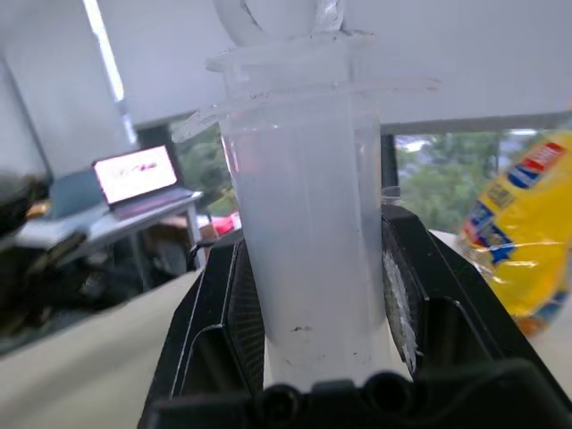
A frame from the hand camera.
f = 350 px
sensor-to-syringe barrel at (304, 267) distance:
3.0 in
true distance the syringe barrel at (304, 267) to point (343, 138):
1.1 in
true distance point (318, 262) to point (339, 133):
1.1 in
point (256, 119) / point (290, 296) distance:
1.6 in
point (290, 296) z-depth:
3.2 in
3D distance between point (331, 124) and point (338, 326):
1.8 in
